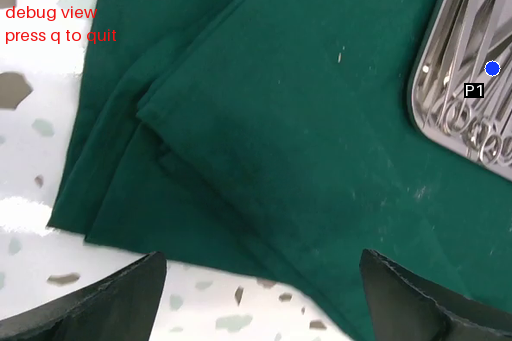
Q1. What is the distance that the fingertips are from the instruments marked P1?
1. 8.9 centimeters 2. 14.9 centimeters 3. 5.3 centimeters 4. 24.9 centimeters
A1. 4

